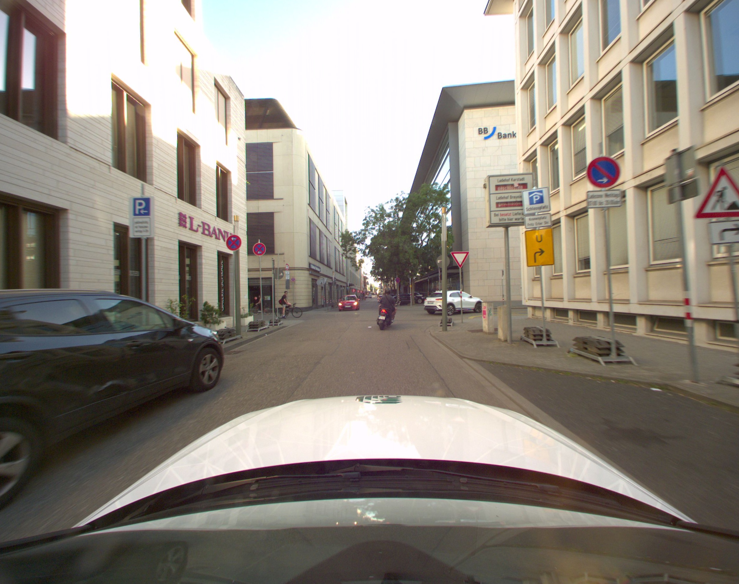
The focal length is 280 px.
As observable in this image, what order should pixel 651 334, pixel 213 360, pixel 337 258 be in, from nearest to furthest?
pixel 213 360 < pixel 651 334 < pixel 337 258

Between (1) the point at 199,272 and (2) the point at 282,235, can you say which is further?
(2) the point at 282,235

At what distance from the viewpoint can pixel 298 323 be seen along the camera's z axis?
609 inches

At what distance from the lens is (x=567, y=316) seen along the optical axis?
1027 cm

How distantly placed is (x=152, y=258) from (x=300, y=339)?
5.32 metres

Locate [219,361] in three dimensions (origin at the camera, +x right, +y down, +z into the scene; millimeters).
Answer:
(-2692, 1216, 4795)

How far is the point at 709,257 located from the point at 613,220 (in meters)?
2.76

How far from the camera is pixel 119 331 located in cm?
320

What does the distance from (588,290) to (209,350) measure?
10.8 meters

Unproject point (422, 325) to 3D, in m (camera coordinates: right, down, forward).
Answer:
(2.16, 1.56, 12.43)

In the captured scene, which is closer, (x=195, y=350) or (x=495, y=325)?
(x=195, y=350)

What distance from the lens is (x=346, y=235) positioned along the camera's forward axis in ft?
96.7

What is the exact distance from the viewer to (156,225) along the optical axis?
616 centimetres

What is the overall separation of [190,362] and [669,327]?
1022 centimetres

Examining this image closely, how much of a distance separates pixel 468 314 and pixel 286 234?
1893 cm

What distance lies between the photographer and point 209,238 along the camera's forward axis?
38.8ft

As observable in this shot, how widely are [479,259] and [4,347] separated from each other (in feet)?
105

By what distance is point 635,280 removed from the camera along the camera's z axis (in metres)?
7.20

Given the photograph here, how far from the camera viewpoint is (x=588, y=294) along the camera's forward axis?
912cm

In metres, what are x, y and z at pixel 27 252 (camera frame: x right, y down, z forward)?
(-7.30, -0.78, 5.81)

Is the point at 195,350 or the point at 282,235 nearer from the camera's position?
the point at 195,350

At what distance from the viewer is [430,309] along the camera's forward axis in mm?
16763

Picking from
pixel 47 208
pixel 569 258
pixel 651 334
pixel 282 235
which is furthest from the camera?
pixel 282 235
